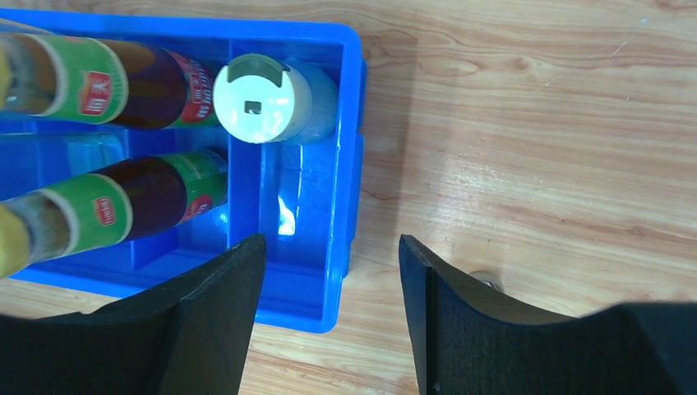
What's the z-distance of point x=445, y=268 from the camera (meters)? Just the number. 0.104
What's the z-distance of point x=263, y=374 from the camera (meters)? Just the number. 0.362
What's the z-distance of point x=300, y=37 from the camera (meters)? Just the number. 0.205
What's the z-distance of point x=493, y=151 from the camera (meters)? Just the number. 0.281
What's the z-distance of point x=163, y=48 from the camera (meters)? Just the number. 0.219
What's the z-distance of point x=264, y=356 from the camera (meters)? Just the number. 0.358
